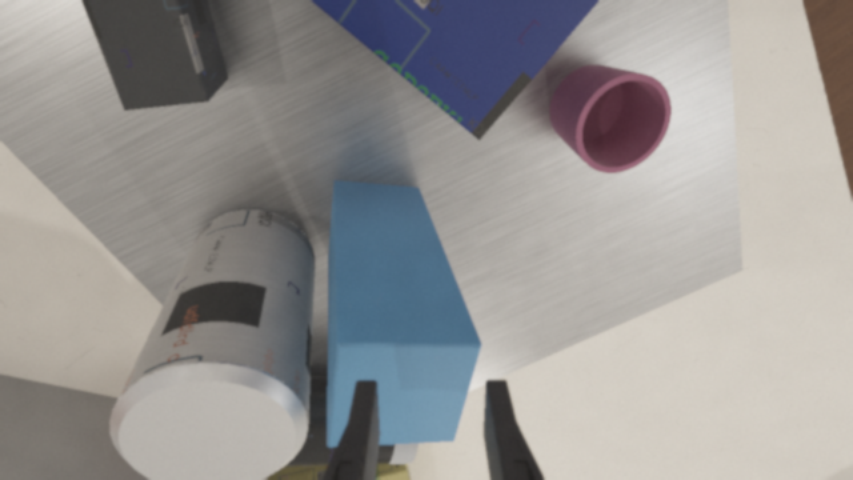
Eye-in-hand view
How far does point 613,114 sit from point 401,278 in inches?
6.3 inches
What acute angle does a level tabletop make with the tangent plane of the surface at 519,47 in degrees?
0°
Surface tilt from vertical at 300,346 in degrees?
0°
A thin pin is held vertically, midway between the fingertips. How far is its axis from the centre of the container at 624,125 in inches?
4.8 inches
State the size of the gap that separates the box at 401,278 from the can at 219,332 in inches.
0.3 inches
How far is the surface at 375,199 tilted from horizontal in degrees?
90°
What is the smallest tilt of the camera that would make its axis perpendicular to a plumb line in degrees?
58°
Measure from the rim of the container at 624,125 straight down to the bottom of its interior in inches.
1.4 inches
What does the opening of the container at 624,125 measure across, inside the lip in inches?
1.7 inches
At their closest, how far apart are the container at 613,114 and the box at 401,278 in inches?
3.1 inches
